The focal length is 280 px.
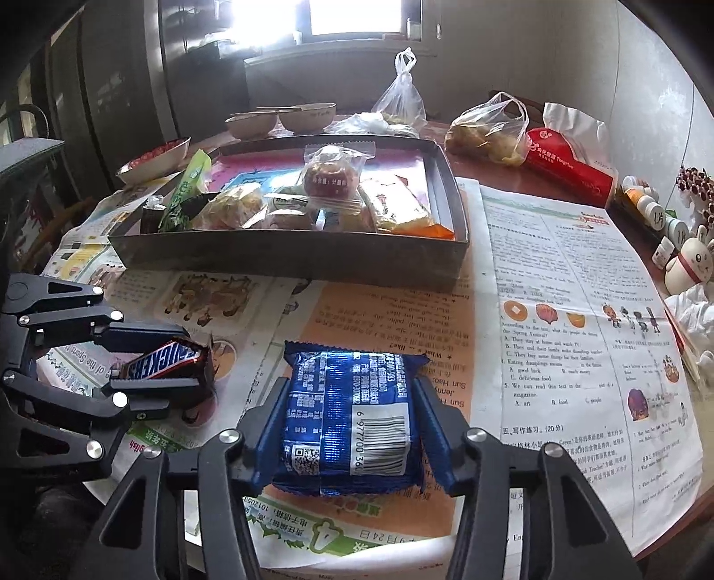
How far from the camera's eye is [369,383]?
0.109 m

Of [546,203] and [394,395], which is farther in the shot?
[546,203]

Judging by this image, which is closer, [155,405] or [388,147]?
[155,405]

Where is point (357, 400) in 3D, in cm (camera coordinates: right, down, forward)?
(0.1, 3.5, 10.4)

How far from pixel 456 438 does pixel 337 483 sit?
4.8 centimetres

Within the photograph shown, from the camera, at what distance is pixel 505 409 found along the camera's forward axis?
12.0 cm

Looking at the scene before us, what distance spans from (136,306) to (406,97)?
20.93 inches

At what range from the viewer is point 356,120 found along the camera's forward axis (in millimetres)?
356

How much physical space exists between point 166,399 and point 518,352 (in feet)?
0.627

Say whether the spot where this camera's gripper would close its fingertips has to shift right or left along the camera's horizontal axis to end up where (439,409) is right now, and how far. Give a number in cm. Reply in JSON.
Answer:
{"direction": "right", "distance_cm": 3.0}

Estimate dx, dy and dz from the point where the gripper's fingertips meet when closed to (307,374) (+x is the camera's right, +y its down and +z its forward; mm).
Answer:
(-21, -10, -16)

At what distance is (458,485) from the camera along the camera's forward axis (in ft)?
0.205

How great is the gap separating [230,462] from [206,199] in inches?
8.64

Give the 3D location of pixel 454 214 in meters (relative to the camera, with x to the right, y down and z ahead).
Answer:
(0.074, -0.072, 0.183)

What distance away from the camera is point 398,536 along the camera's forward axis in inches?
3.33

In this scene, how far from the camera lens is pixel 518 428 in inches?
4.42

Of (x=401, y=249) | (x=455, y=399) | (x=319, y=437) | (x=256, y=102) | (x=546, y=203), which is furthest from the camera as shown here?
(x=256, y=102)

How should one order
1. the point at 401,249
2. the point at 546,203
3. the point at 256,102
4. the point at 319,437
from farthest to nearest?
the point at 256,102 > the point at 546,203 > the point at 401,249 > the point at 319,437

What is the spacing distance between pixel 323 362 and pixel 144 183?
0.516 metres

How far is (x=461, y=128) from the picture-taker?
1.127 ft

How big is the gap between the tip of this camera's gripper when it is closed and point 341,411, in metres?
0.029

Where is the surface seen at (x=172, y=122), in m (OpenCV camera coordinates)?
(-0.645, -0.676, 0.635)

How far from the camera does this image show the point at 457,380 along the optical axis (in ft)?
0.434

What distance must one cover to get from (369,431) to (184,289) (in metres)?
0.170

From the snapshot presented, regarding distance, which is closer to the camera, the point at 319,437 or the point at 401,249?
the point at 319,437

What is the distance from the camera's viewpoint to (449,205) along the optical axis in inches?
8.00

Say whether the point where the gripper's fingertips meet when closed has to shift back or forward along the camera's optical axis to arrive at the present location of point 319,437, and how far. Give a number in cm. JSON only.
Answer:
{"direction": "back", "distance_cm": 3.5}
